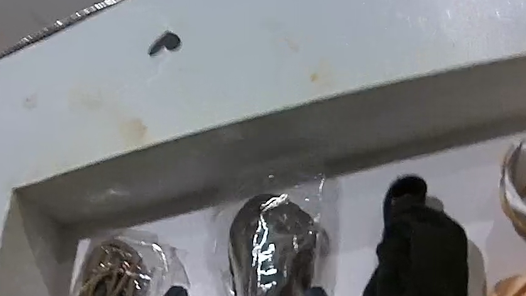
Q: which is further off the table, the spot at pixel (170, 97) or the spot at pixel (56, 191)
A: the spot at pixel (56, 191)
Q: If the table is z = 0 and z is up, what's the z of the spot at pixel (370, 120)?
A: ~1.2 inches
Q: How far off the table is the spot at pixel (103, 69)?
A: ~0.0 inches
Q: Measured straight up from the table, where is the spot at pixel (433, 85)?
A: ~1.7 inches
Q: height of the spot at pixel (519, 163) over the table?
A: ~1.2 inches
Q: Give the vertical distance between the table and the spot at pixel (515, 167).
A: ~1.2 inches
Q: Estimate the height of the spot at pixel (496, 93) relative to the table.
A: ~1.1 inches
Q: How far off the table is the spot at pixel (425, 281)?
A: ~1.3 inches
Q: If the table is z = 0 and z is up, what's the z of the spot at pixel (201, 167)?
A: ~1.0 inches
